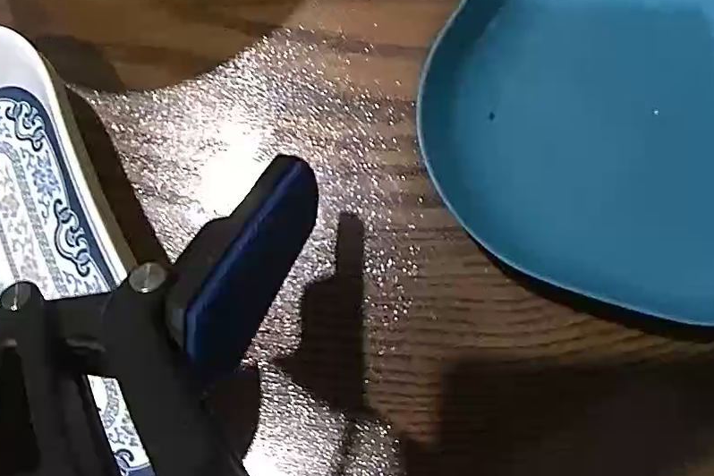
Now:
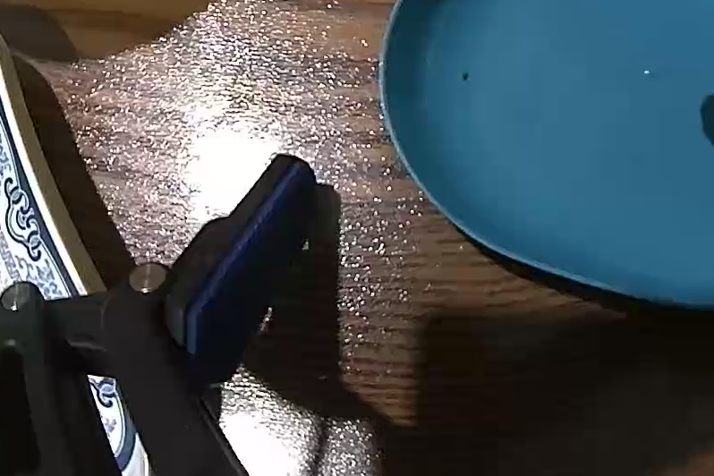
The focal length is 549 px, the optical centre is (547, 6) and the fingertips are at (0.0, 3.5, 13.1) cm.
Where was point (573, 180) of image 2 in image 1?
[591, 209]
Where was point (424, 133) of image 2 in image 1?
[457, 167]
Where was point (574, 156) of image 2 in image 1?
[593, 188]
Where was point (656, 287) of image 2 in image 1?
[665, 305]
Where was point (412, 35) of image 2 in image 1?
[446, 77]
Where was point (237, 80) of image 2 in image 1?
[280, 116]
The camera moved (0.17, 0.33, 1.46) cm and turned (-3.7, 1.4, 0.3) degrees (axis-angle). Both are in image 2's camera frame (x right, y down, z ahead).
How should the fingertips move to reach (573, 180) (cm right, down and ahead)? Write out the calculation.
In image 1: (591, 209)
Lens distortion: too large to triangulate
Depth ≈ 13.3 cm
Right of the camera ≈ 0.7 cm
Down from the camera ≈ 4.4 cm
From the fingertips = (right, down, depth) - fingertips = (0.7, 4.4, 13.3) - (0.0, 3.5, 13.1) = (0.7, 0.9, 0.2) cm
Would the fingertips close on that exact spot? yes
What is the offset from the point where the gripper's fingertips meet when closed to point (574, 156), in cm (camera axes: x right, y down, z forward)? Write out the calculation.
In image 1: (593, 188)
Lens distortion: small
With the camera's turn undone = (593, 188) rotated by (3.7, -1.4, -0.3) degrees = (580, 149)
Shift in y = 149 - 156 = -7 px, too small to triangulate
Depth ≈ 13.7 cm
Right of the camera ≈ 0.7 cm
Down from the camera ≈ 3.9 cm
From the fingertips = (right, down, depth) - fingertips = (0.7, 3.9, 13.7) - (0.0, 3.5, 13.1) = (0.7, 0.4, 0.6) cm
Would the fingertips close on that exact spot? maybe
